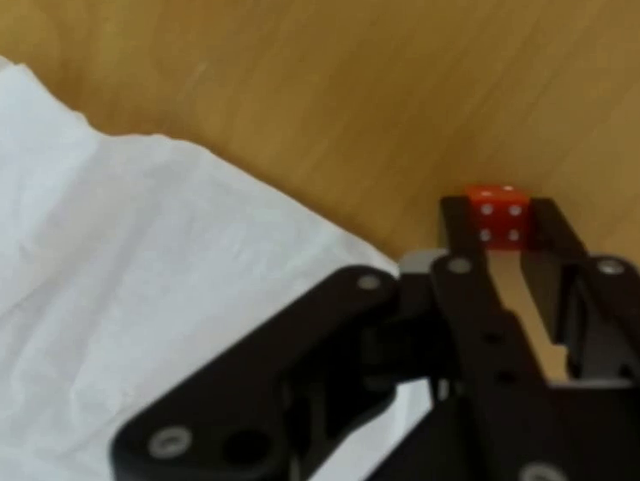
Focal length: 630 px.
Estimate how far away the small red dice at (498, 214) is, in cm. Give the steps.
Physical size ≈ 1.7 cm
Edge pixels: (498, 186), (500, 250)
Apparent size = √((500 − 498)² + (250 − 186)²) = 64 px
Depth = focal length × physical size / apparent size = 630 × 1.7 / 64 = 16.7 cm
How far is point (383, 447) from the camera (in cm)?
18.2
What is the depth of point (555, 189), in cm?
17.8
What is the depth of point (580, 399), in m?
0.092
